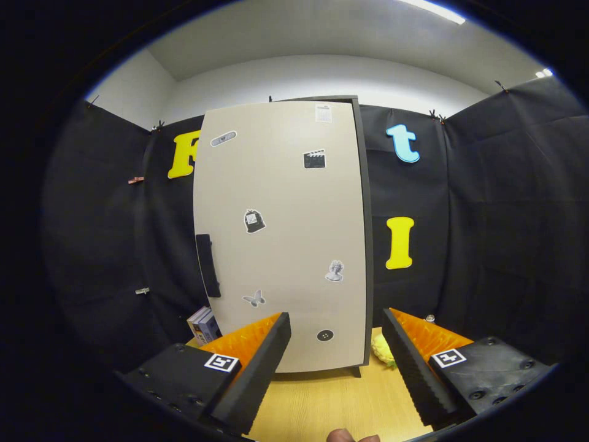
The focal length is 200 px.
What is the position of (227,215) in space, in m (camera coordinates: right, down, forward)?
(-0.119, -0.011, 0.341)

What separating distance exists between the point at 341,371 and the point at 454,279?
32.72 inches

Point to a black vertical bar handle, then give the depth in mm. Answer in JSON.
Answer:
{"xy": [207, 265], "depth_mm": 331}

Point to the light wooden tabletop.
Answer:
[329, 405]

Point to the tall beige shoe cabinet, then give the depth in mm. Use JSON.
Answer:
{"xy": [283, 233], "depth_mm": 344}

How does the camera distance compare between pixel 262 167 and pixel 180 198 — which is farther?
pixel 180 198

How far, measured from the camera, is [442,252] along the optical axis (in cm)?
87.6

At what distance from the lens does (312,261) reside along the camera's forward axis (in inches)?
13.64

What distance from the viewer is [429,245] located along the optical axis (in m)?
0.887

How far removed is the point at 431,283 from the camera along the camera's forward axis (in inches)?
34.43

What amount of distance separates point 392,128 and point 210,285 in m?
1.170

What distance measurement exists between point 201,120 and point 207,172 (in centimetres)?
92.5

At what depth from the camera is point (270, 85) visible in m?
1.008

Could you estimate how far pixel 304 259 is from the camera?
1.135 feet

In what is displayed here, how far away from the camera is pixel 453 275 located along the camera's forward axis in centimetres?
80.7

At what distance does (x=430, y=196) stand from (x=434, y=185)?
8.4cm

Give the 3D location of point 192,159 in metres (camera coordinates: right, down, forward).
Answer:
(-0.560, -0.375, 0.940)

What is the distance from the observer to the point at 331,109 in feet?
1.141

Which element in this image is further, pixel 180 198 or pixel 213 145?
pixel 180 198
